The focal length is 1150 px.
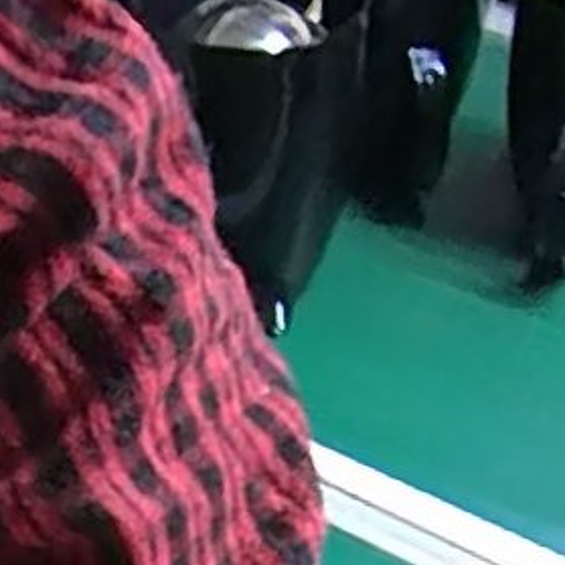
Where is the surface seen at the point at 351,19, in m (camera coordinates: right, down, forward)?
(0.037, -0.140, 0.628)

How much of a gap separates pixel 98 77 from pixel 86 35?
1.1 centimetres

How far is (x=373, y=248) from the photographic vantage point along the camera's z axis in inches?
29.55

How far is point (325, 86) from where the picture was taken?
668mm

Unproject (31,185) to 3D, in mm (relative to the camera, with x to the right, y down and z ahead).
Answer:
(-39, -15, 181)

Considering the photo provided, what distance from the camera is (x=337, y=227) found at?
30.21 inches

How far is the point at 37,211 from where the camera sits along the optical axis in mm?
182

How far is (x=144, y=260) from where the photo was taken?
0.200m

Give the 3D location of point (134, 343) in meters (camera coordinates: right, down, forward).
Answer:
(-0.025, 0.010, 0.192)

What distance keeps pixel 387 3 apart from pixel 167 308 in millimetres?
602

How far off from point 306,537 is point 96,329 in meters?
0.057

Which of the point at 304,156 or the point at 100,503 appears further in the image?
the point at 304,156

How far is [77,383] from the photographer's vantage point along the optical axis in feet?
0.623

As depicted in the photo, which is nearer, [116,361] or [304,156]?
[116,361]

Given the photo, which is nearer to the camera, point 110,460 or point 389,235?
point 110,460

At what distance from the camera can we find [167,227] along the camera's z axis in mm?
206

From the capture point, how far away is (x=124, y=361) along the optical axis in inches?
7.47

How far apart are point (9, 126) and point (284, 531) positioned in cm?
8.8

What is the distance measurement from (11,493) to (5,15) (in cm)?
7.9

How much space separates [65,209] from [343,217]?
0.583m

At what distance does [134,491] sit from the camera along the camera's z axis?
18.4 cm
